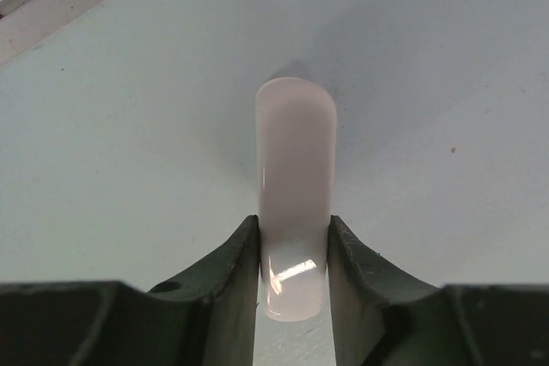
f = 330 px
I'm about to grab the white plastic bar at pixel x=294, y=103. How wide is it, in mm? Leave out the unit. 26
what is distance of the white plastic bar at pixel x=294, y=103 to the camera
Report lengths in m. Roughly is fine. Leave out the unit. 0.10
